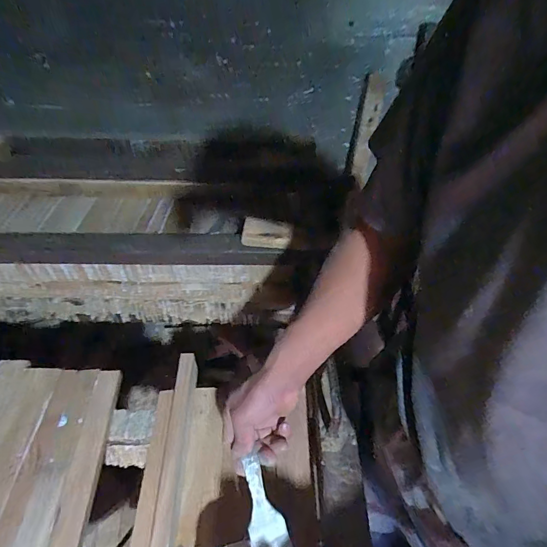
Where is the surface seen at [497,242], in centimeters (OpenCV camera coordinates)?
(13.6, -1.9, 22.8)

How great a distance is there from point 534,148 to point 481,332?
0.386 ft

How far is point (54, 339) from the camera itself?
3.772 ft

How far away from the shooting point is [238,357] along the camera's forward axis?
4.330 ft

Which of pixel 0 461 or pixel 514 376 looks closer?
pixel 514 376

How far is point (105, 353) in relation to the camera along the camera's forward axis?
123.3 centimetres

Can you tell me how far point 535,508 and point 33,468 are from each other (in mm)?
630

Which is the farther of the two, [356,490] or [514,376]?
[356,490]

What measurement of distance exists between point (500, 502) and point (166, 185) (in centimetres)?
95.6

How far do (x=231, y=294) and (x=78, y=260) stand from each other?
13.00 inches

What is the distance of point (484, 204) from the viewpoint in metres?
0.232

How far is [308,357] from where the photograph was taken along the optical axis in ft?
1.499

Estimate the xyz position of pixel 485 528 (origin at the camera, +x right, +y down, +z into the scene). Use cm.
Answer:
(15.6, 18.8, 27.5)

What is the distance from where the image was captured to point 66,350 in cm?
117.7

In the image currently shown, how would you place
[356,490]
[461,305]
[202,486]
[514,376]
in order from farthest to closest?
[202,486] → [356,490] → [461,305] → [514,376]

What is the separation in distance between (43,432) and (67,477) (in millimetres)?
90

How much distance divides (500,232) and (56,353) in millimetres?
1278

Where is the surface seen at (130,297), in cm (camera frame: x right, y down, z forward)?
(-32.1, 5.5, 84.1)

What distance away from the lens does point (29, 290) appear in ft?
2.692

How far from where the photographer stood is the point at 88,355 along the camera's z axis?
3.977 feet

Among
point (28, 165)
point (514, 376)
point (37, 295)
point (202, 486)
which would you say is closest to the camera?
point (514, 376)

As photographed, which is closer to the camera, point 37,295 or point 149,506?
point 149,506

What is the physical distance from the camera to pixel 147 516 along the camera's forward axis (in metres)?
0.528
